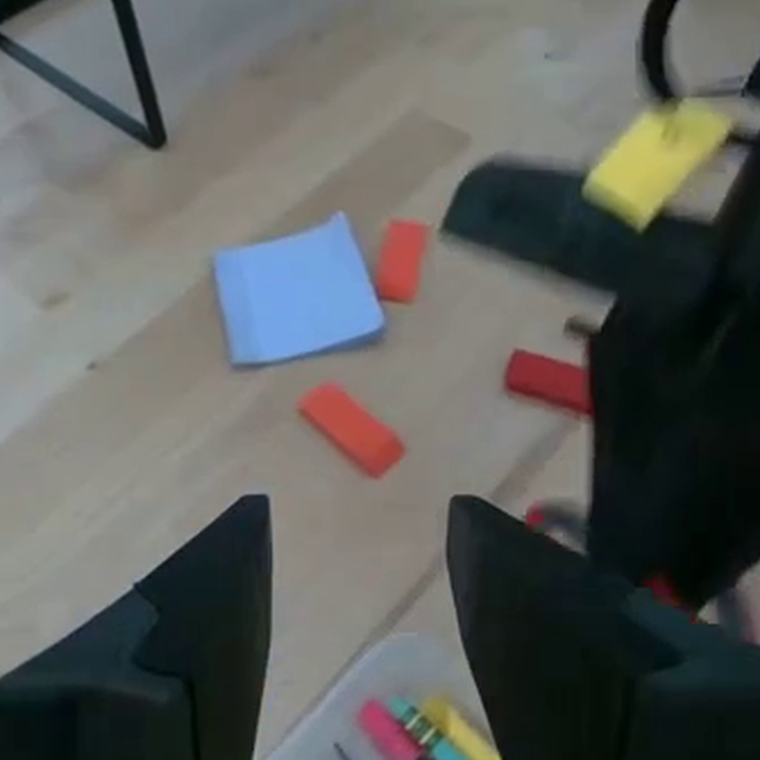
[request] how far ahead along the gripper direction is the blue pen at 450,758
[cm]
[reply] ~9.7 centimetres
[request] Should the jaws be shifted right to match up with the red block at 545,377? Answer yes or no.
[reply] yes
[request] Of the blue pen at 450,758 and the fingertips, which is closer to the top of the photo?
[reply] the fingertips
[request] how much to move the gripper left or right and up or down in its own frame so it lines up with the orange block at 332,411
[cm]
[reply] right 0.6 centimetres and down 6.3 centimetres
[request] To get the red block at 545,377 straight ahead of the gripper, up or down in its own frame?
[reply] down
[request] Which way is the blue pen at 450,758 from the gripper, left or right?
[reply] right
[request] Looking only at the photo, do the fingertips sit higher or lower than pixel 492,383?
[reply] lower
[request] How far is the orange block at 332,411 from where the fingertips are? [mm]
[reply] ~228 millimetres
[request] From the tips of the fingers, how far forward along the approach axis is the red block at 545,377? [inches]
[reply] ~8.9 inches
